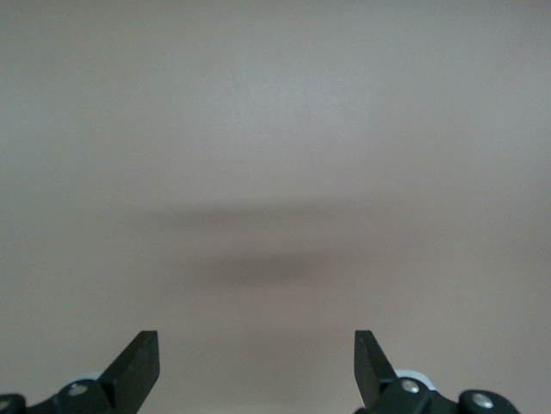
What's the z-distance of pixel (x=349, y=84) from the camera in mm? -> 475 millimetres
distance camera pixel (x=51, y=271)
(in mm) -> 508 millimetres
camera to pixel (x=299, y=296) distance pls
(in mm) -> 526 millimetres
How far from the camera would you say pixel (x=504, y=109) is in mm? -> 487 millimetres
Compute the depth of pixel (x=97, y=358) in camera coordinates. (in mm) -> 535 millimetres
